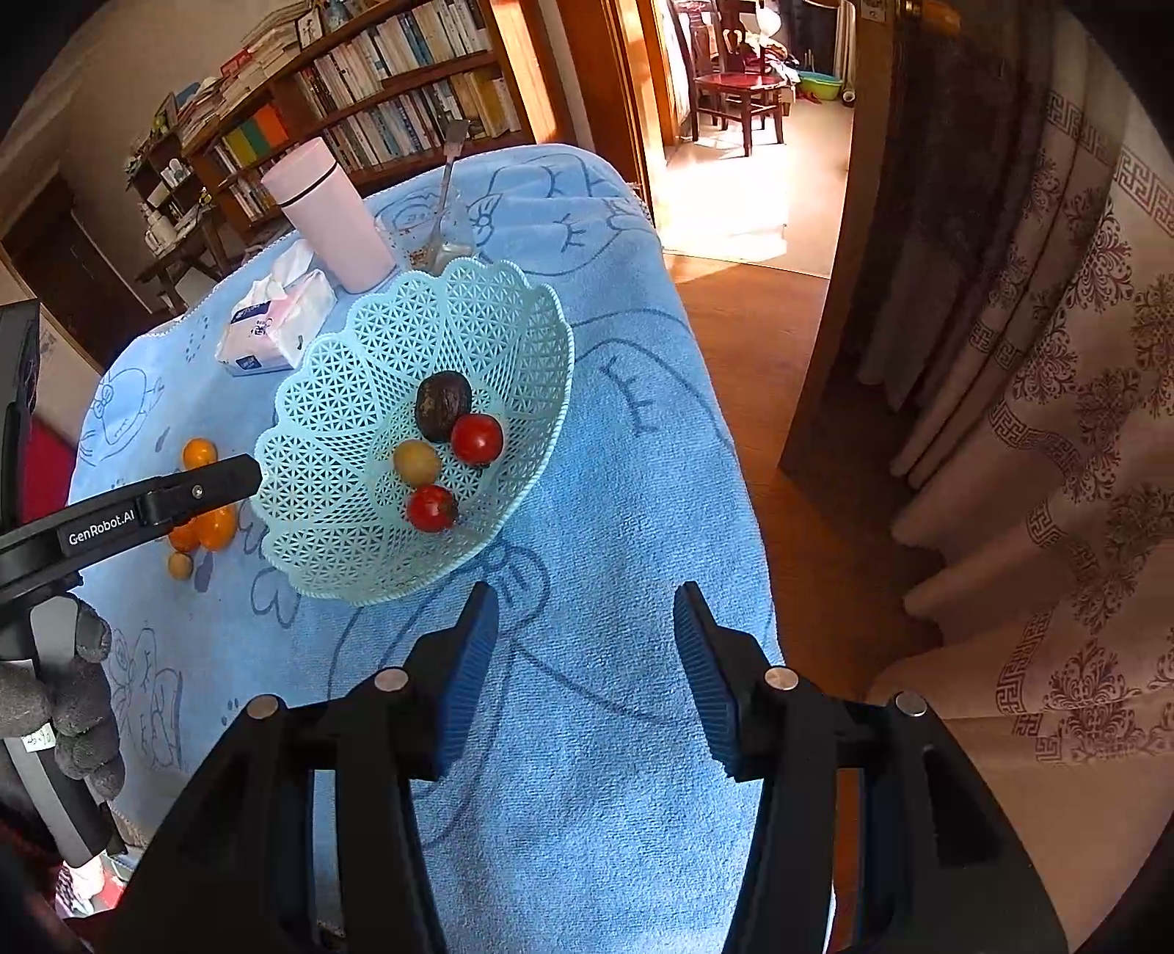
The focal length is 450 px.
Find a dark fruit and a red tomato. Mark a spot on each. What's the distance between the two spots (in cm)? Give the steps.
Dark fruit: at (446, 395), depth ≈ 24.3 cm
Red tomato: at (478, 439), depth ≈ 23.1 cm
Offset in the image plane ≈ 3.4 cm
Depth offset = 24.3 - 23.1 = 1.2 cm
Straight-line distance = √(offset in the image plane² + depth offset²) = √(3.4² + 1.2²) = 3.6 cm
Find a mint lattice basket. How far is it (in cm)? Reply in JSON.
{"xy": [332, 494], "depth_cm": 26.0}
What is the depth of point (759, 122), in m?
1.903
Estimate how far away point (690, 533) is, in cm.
18.7
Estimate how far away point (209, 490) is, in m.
0.134
